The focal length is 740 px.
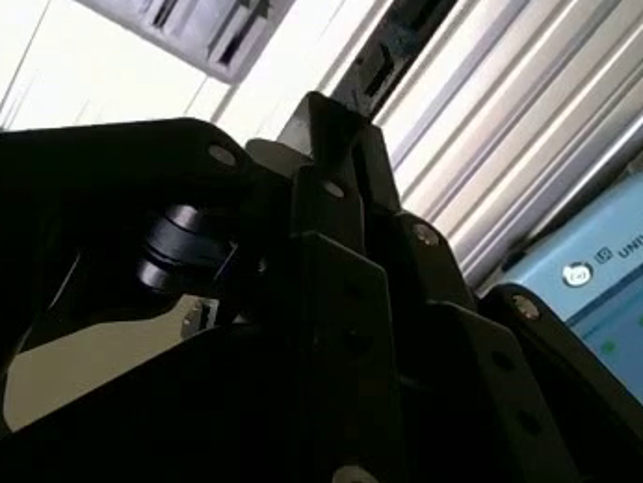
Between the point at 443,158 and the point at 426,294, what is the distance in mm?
319

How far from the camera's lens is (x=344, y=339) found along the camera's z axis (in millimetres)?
82

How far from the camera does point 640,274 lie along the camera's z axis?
42.5 centimetres

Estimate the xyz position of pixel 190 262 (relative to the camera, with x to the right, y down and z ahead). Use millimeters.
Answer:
(-19, 3, 105)

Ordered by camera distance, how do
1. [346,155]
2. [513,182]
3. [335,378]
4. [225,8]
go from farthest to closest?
[513,182] > [225,8] > [346,155] > [335,378]

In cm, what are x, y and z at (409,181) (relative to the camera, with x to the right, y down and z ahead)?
(5.1, -3.5, 42.3)

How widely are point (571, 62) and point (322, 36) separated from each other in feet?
0.44

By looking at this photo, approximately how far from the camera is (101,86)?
14.99 inches

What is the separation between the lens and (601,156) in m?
0.42

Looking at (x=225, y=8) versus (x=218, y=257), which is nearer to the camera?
(x=218, y=257)

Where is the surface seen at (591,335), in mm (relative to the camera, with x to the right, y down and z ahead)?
(162, 56, 453)

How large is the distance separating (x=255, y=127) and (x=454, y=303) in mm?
304

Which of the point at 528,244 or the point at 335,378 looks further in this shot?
the point at 528,244

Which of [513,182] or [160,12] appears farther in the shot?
[513,182]

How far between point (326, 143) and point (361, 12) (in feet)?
0.82

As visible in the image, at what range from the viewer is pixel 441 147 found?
412 millimetres

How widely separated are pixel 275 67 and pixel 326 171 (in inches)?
10.67

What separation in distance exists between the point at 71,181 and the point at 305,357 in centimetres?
3.6

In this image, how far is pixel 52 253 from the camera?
0.09 m

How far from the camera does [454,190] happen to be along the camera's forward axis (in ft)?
1.41

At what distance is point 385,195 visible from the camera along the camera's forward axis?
0.13 metres

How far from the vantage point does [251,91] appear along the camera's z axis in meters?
0.39

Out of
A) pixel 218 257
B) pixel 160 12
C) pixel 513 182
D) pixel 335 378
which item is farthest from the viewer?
pixel 513 182
